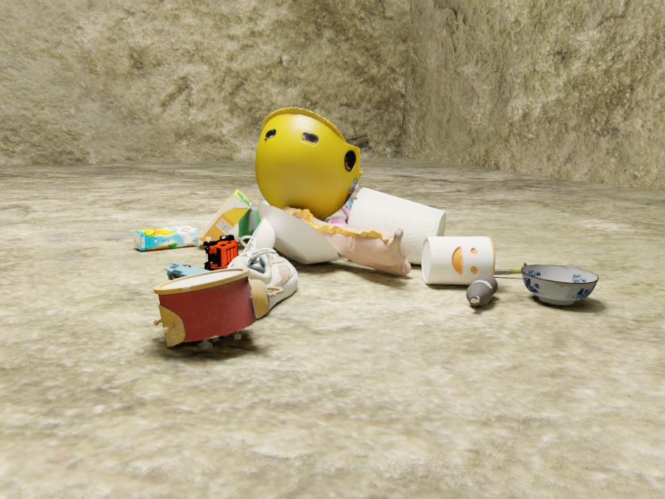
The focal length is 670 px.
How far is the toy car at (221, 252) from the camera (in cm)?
118.1
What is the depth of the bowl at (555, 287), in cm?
104.2
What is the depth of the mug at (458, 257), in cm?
111.6
